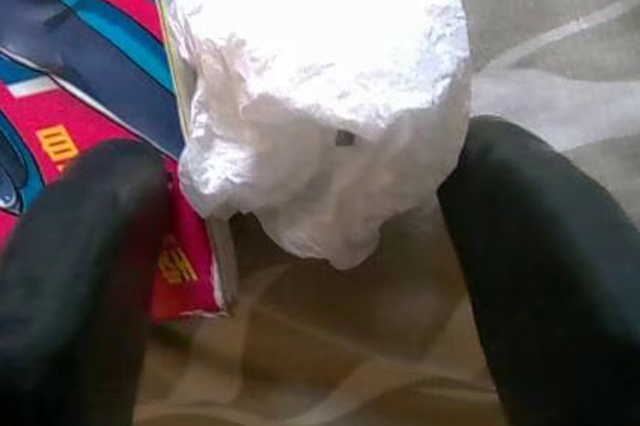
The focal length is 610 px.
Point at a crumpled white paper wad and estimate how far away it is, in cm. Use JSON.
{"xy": [324, 79], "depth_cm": 7.5}
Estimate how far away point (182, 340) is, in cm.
12.1
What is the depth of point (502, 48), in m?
0.10
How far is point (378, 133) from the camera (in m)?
0.07
